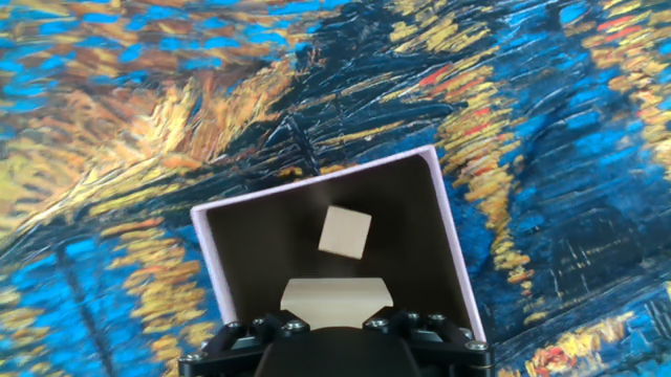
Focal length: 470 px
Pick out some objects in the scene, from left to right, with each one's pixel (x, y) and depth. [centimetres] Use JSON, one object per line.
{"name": "open lavender box", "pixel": [252, 244], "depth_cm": 33.3}
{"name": "wooden cube", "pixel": [344, 233], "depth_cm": 31.9}

